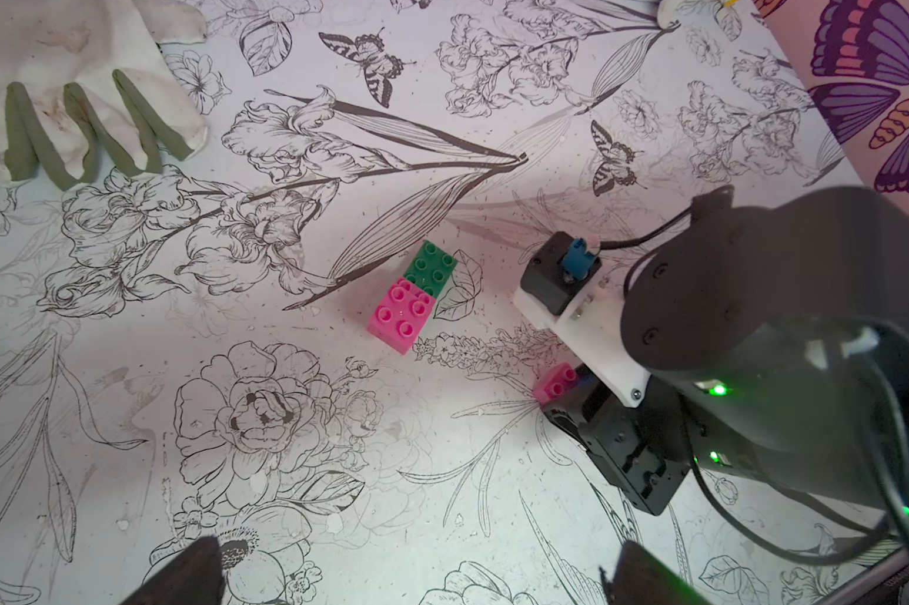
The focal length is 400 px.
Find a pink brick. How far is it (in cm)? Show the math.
Location: (404, 309)
Opposite edges: (381, 301), (421, 328)
Span in the image = √((421 − 381)² + (328 − 301)²) = 48 px
Physical span ≈ 3.0 cm
Depth = focal length × physical span ÷ span in the image = 400 × 3.0 ÷ 48 = 25.0 cm
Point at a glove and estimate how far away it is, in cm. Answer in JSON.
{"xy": [70, 82], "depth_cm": 30.2}
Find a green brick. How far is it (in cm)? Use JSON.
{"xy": [431, 265], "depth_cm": 31.2}
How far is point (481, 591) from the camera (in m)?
0.272
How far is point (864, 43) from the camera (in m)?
0.483
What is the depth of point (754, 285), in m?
0.120
